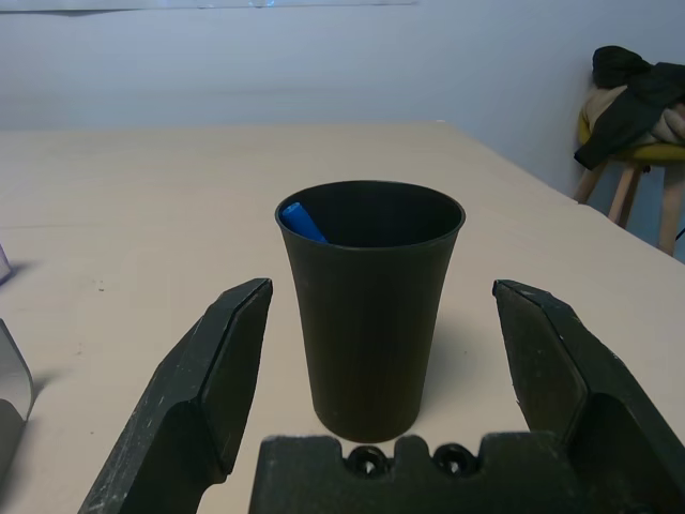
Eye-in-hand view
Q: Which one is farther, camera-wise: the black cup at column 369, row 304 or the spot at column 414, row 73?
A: spot at column 414, row 73
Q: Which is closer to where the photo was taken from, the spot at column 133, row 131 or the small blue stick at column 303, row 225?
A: small blue stick at column 303, row 225
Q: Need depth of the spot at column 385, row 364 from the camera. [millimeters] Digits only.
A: 188
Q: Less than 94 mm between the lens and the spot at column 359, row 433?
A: No.
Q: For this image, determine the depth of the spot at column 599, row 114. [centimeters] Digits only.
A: 123.7
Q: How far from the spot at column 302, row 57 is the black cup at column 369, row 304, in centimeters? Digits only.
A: 123.7
